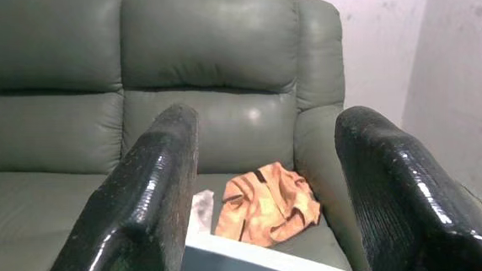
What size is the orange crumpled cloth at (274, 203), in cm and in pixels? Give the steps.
Actual size ~ 25.0 cm
Edges: (217, 225), (311, 190)
Size in pixels = sqrt((311 - 217)**2 + (225 - 190)**2) = 100 px
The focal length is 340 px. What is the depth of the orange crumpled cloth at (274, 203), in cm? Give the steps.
Distance from the camera = focal length * actual size / size in pixels = 340 * 25.0 / 100 = 85.0 cm
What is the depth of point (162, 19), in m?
0.96
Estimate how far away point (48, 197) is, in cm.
86.5
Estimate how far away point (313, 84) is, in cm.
103.9
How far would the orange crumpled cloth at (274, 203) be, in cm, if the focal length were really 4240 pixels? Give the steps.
Distance from the camera = focal length * actual size / size in pixels = 4240 * 25.0 / 100 = 1060.0 cm
